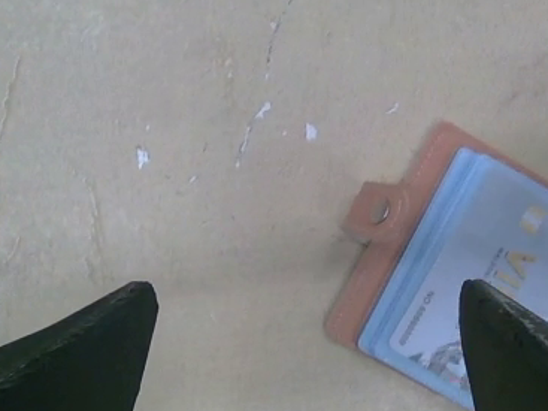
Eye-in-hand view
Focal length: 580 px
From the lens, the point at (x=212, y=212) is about 25 centimetres away.
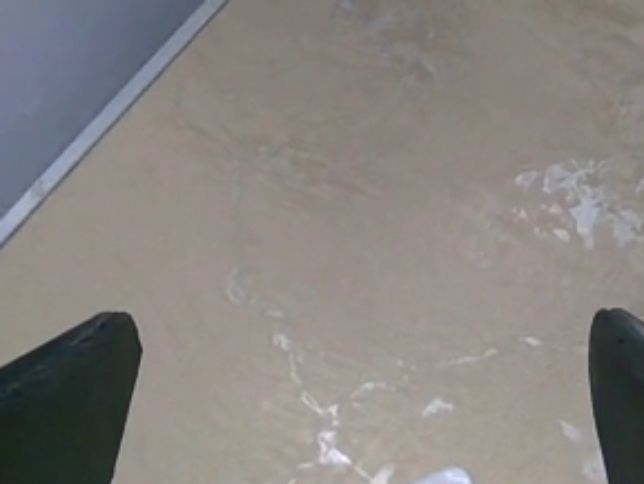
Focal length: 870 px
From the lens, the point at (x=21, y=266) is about 43 centimetres away.
